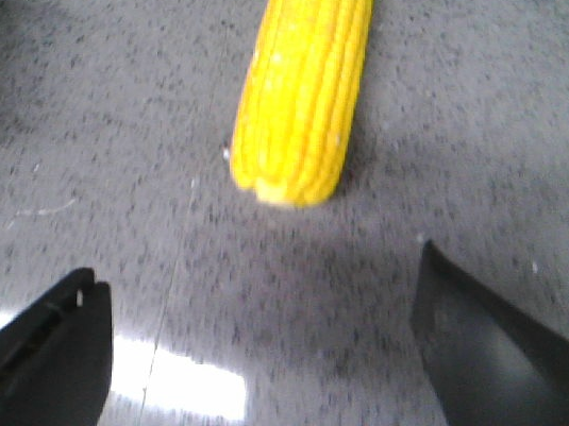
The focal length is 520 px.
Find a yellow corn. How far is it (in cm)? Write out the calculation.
Pixel: (301, 88)
Endpoints: (257, 45), (362, 67)
Size in the image = √((362 − 257)² + (67 − 45)²) = 107 px
True size ≈ 4.9 cm
Depth = focal length × true size / size in the image = 520 × 4.9 / 107 = 23.8 cm
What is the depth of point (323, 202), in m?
0.256
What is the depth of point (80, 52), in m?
0.278
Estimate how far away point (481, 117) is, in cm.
26.4
